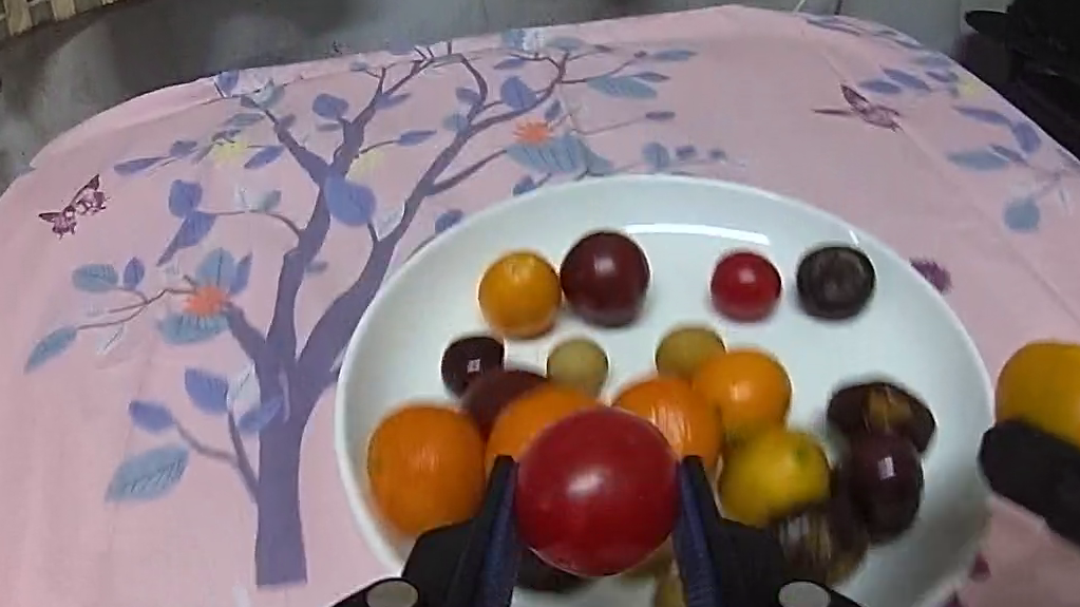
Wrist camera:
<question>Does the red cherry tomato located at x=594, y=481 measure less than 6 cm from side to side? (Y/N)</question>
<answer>Y</answer>
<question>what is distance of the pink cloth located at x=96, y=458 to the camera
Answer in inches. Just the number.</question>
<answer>9.0</answer>
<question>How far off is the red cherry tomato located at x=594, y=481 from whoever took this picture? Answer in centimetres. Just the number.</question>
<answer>10.4</answer>
